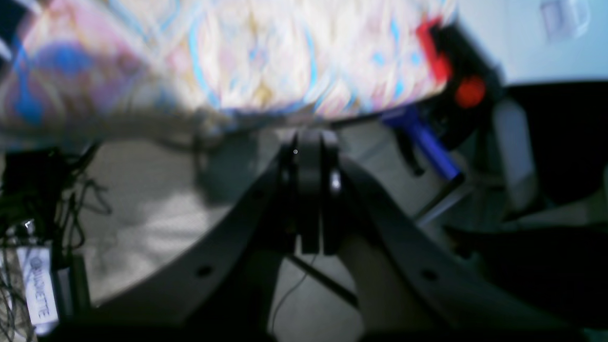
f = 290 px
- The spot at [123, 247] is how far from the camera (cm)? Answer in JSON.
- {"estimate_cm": 81.3}
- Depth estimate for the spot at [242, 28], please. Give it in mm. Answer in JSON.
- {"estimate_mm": 192}
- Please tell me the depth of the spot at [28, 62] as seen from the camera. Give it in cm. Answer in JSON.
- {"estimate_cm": 14.7}
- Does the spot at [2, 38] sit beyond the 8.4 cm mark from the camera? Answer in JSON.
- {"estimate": true}
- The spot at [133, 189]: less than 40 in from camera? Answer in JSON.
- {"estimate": true}
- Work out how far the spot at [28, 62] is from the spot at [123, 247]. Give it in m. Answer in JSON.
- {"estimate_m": 0.802}
